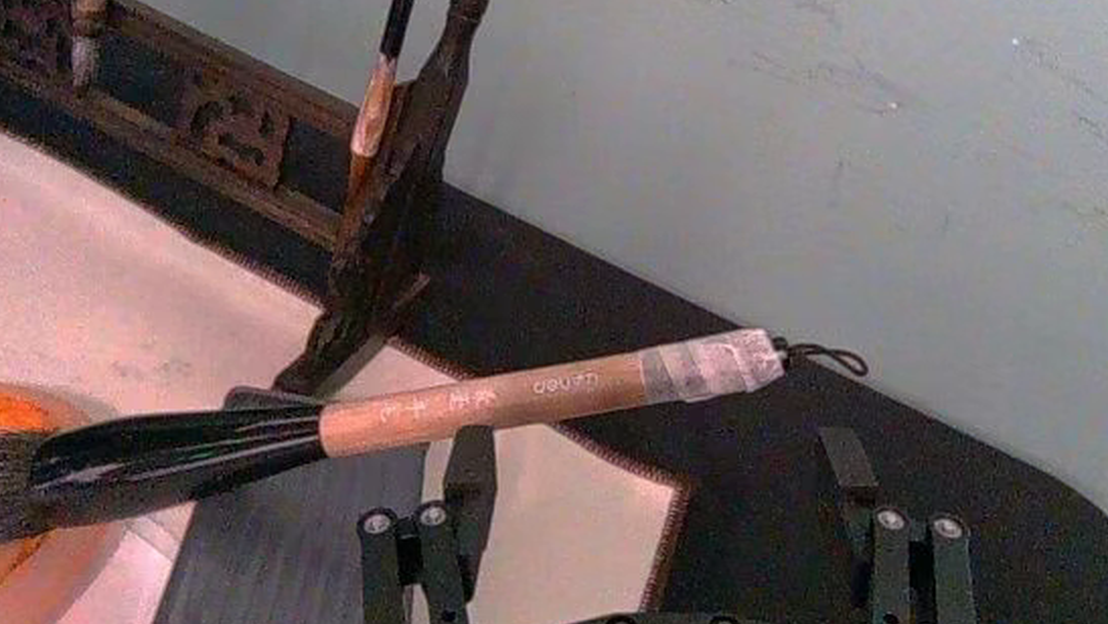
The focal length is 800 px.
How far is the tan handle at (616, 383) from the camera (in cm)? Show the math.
Actual size ≈ 11.3 cm
Endpoints: (320, 437), (778, 354)
Size in the image = √((778 − 320)² + (437 − 354)²) = 465 px
Distance = focal length × actual size / size in the image = 800 × 11.3 / 465 = 19.4 cm
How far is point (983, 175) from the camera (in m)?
0.409
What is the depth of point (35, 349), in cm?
28.4
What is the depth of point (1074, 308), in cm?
42.0
